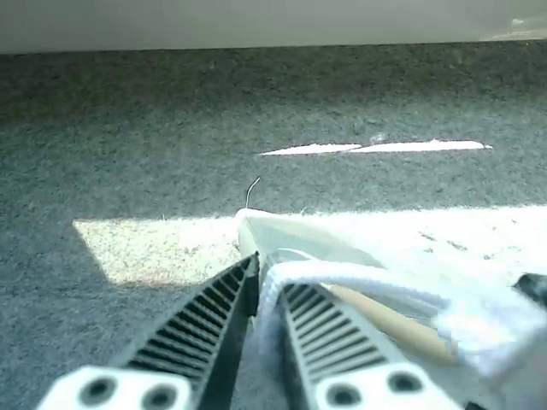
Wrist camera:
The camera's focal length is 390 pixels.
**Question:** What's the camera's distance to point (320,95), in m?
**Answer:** 0.409

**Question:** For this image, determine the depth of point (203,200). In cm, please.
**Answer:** 33.5

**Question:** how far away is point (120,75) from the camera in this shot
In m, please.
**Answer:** 0.427

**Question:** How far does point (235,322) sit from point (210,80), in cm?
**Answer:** 36.1

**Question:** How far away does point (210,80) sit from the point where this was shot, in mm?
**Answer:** 423

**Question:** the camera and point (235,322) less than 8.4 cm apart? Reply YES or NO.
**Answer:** NO

